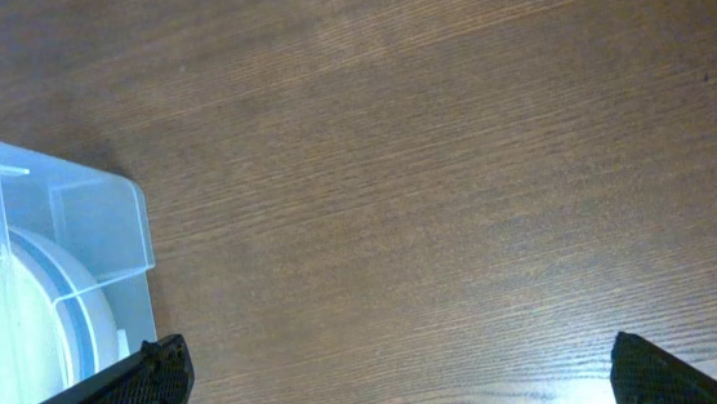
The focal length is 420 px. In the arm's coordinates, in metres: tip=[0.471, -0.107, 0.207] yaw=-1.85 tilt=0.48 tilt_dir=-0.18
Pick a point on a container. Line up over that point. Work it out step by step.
Container: at (81, 238)
Where the gripper would land: (407, 266)
Error right in the image ≈ -0.256 m
Error up in the image ≈ 0.018 m
Image right, in the arm's axes = (cos(yaw), sin(yaw)) = (cos(-1.85), sin(-1.85)) = (-0.276, -0.961)
Image up, in the arm's axes = (-sin(yaw), cos(yaw)) = (0.961, -0.276)
Move = error right * image right + error up * image up = -0.256 * (-0.276, -0.961) + 0.018 * (0.961, -0.276) = (0.088, 0.241) m
Target = tip + move = (0.471, -0.107) + (0.088, 0.241) = (0.559, 0.134) m
Distance to move = sqrt(0.088^2 + 0.241^2) = 0.257 m
Lined up to begin with (within 0.02 m)? 0.257 >= 0.02, so no
